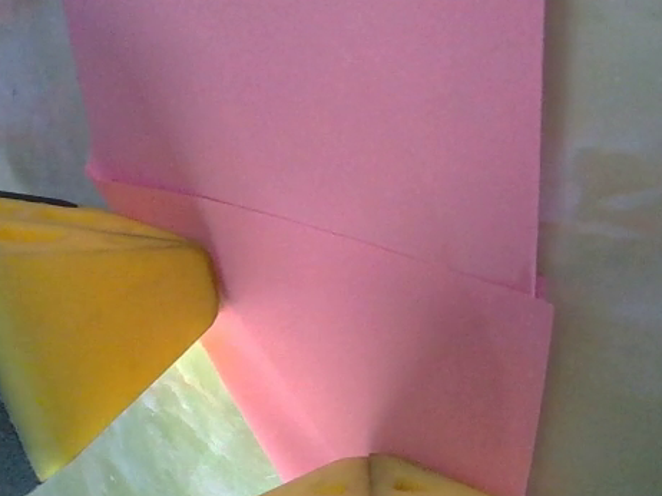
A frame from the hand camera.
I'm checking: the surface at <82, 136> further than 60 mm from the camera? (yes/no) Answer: Yes
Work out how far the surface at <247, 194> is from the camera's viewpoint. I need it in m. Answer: 0.094
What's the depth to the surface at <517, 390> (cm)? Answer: 7.0
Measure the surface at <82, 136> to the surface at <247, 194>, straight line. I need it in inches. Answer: 2.0
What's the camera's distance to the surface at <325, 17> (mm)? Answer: 74
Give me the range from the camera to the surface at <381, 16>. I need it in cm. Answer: 6.9
